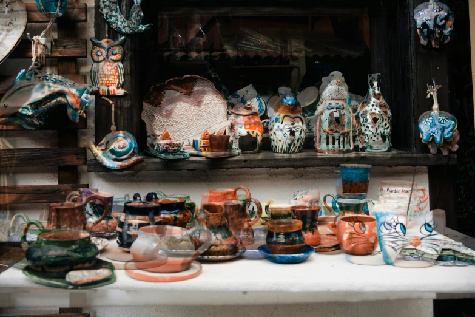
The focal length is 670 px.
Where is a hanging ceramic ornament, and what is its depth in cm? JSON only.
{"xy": [438, 126], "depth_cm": 149.2}
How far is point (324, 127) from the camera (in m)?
1.53
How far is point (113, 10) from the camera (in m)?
1.49
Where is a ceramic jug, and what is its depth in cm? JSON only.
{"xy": [59, 249], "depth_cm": 112.6}
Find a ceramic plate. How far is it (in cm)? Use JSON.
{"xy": [62, 281], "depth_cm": 111.2}
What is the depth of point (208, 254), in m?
1.20
